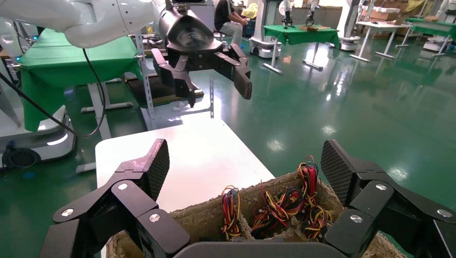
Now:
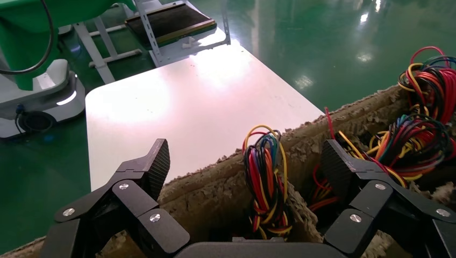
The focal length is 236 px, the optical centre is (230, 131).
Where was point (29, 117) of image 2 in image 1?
[16, 153]
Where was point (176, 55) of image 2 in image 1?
[167, 115]
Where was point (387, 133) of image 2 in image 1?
[284, 194]
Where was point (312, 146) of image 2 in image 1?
[253, 197]
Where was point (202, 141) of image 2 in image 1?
[187, 191]
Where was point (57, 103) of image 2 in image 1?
[48, 143]
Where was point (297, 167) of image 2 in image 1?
[246, 207]
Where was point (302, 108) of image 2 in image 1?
[262, 174]
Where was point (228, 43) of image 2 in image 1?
[212, 111]
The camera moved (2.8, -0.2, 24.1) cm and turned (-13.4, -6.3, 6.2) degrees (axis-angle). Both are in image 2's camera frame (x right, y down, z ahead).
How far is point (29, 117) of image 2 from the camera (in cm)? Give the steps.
Same point in image 1: (16, 153)
Lens distortion: small
Without the rotation = (16, 153) rotated by (13.4, 6.3, -6.2) degrees = (60, 118)
Parallax in x = 60 - 29 = 31 px
Pixels from centre = 60 - 230 = -170 px
Depth = (focal length × move right - pixels from centre × move ahead) / parallax = (236 × 2.8 - (-170) × 24.1) / 31 = (660.8 - (-4097)) / 31 = 4757.8 / 31 = 153.5 cm
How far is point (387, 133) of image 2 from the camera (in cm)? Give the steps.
Same point in image 1: (284, 194)
Lens distortion: small
Without the rotation = (284, 194) rotated by (13.4, 6.3, -6.2) degrees = (314, 131)
Parallax in x = 314 - 387 = -73 px
Pixels from centre = 314 - 230 = 84 px
Depth = (focal length × move right - pixels from centre × move ahead) / parallax = (236 × 2.8 - 84 × 24.1) / (-73) = (660.8 - 2024.4) / (-73) = -1363.6 / (-73) = 18.7 cm
